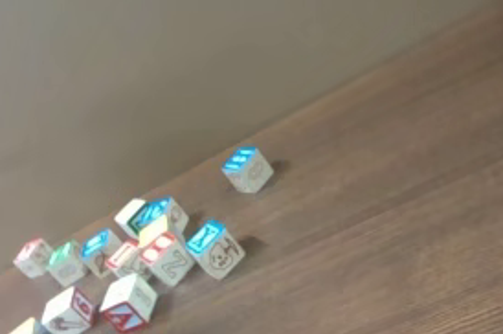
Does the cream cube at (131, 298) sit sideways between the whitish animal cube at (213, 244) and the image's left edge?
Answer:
yes
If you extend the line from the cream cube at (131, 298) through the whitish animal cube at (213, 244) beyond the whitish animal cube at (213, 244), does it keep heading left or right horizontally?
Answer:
right
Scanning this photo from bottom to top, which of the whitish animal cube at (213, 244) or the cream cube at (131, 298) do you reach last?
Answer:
the whitish animal cube
